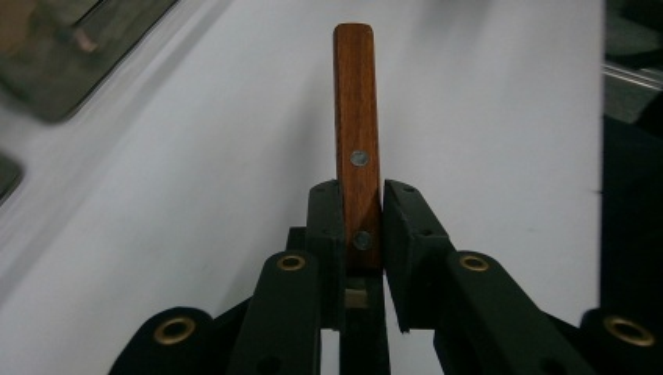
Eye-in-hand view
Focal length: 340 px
How broad is the wooden handle, in mm?
12 mm

